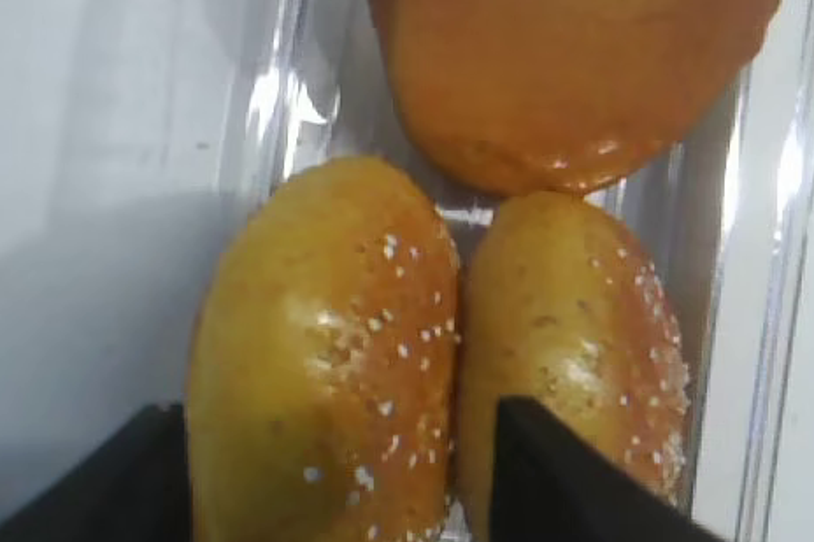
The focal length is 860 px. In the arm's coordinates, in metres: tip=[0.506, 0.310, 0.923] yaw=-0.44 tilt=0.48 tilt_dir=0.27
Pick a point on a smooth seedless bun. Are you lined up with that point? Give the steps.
Smooth seedless bun: pixel (571, 37)
Spot straight below the gripper: (301, 466)
Gap right in the image ≈ 0.077 m
Gap up in the image ≈ 0.080 m
Image right, in the arm's axes = (cos(yaw), sin(yaw)) = (cos(-0.44), sin(-0.44)) = (0.905, -0.426)
Image up, in the arm's axes = (-sin(yaw), cos(yaw)) = (0.426, 0.905)
Move = gap right · image right + gap up · image up = 0.077 · (0.905, -0.426) + 0.080 · (0.426, 0.905) = (0.104, 0.040) m
New position = tip + move = (0.506, 0.310) + (0.104, 0.040) = (0.610, 0.350) m
Length of the move = √(0.104² + 0.040²) = 0.111 m
Lined up (within 0.02 m)? 0.111 ≥ 0.02, so no
